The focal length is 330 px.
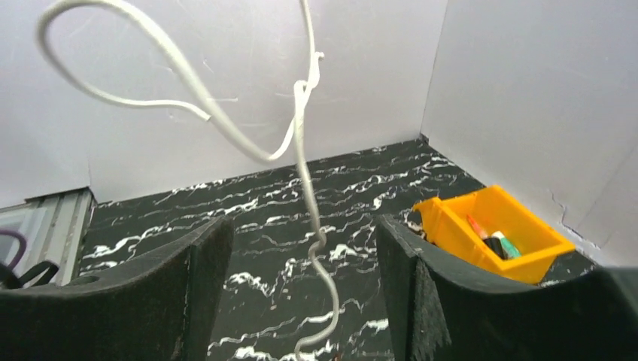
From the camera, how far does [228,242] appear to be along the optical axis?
0.139 meters

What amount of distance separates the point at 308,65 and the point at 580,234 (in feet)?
1.823

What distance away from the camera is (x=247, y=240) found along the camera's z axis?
510 millimetres

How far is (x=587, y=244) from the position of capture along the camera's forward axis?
515mm

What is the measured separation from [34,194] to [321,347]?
1.862 feet

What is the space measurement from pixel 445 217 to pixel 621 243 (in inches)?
10.68

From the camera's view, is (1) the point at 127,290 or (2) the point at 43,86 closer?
(1) the point at 127,290

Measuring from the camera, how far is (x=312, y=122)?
703 mm

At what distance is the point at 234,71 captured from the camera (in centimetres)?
58.1

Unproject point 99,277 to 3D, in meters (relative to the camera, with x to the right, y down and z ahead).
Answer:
(-0.053, 0.023, 0.077)

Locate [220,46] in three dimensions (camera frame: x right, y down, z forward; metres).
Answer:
(-0.167, -0.233, 0.550)

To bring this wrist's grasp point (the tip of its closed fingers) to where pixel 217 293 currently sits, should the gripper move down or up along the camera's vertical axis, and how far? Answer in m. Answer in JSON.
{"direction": "down", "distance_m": 0.025}

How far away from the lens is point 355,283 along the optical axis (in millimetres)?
447

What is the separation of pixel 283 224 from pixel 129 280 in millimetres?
469

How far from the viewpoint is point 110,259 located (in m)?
0.470

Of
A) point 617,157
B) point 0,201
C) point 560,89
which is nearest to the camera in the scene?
point 617,157

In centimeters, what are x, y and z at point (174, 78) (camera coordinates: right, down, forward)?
(-24.7, -17.9, 55.1)

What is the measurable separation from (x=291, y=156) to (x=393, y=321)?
60.7 centimetres

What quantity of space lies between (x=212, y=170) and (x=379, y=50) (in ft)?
1.372

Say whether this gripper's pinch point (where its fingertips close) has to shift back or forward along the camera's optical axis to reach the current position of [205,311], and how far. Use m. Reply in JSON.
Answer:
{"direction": "back", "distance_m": 0.039}

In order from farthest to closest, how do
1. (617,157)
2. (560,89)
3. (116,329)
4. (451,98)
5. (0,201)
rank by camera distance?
(451,98) → (0,201) → (560,89) → (617,157) → (116,329)

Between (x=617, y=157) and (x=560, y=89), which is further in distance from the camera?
(x=560, y=89)

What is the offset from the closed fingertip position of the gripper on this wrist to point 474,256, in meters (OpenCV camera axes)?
(0.206, 0.075, 0.265)

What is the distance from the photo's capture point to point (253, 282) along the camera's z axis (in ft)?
1.459

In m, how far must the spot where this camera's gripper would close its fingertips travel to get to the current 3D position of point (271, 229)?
0.391

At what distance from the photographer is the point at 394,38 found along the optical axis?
2.190ft

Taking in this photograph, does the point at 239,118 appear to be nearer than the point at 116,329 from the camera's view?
No
